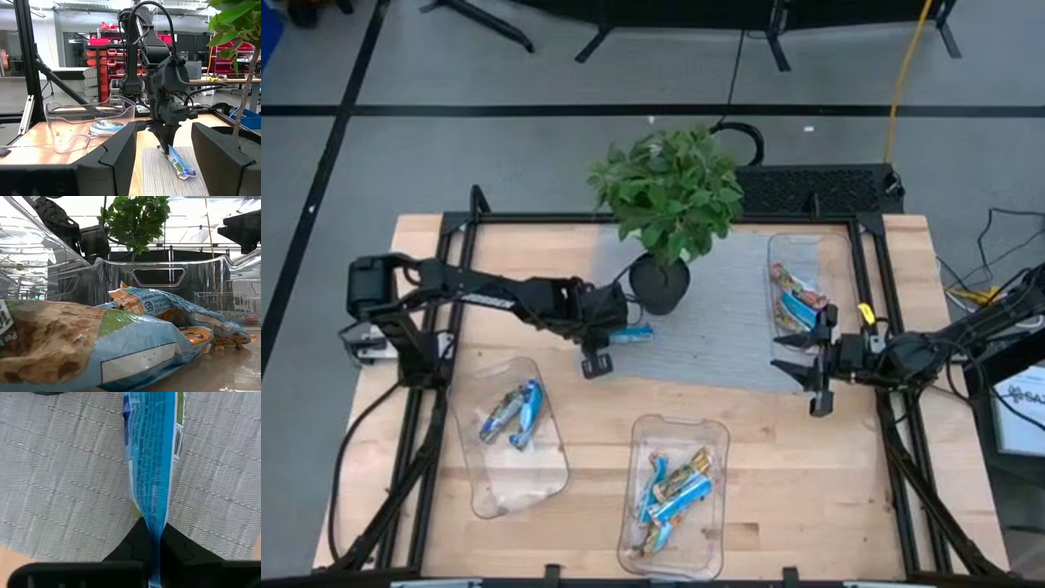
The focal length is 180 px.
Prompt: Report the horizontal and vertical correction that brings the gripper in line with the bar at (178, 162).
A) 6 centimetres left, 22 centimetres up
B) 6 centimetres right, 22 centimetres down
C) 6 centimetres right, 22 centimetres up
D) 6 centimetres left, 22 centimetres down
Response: B

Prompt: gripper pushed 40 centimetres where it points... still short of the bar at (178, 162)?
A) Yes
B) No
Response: B

